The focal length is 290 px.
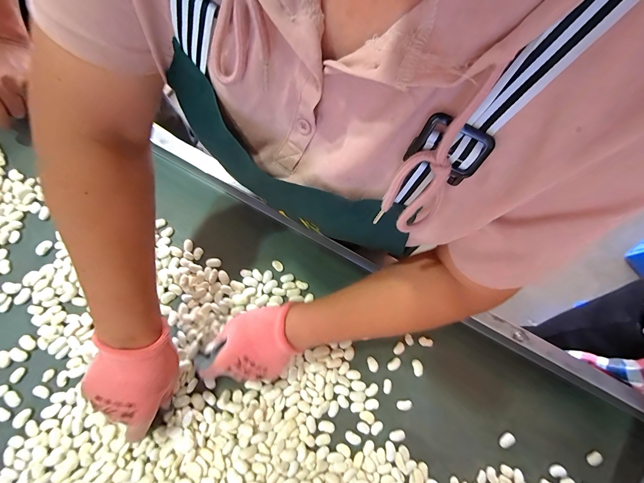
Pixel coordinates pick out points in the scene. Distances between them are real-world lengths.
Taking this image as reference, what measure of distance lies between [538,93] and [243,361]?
1.140ft

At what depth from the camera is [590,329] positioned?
51.1cm

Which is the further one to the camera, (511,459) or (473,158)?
(511,459)

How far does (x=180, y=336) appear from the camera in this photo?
40.5 centimetres

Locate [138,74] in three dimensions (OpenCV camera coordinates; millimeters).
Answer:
(-145, -132, 233)

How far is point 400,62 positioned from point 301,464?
1.470 ft

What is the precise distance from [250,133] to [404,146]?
0.121m

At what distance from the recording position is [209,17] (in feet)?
0.603

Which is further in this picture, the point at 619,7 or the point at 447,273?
the point at 447,273

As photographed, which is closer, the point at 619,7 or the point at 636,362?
the point at 619,7

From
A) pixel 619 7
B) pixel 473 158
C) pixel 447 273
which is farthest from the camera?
pixel 447 273

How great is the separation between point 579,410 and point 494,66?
1.759ft

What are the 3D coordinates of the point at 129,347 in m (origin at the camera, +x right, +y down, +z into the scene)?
(-0.193, 0.107, 0.295)

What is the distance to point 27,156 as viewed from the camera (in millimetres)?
457

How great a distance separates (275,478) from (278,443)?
0.118 feet

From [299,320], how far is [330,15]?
274mm

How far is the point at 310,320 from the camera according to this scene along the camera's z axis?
329 mm

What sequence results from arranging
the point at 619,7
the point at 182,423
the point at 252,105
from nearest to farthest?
the point at 619,7, the point at 252,105, the point at 182,423

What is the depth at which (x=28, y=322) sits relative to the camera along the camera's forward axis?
398 mm

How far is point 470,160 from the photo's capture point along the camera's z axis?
0.174 meters

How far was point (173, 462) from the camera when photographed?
0.358 m

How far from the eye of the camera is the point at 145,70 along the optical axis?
0.233m

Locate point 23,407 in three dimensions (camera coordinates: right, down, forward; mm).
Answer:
(-374, 208, 368)
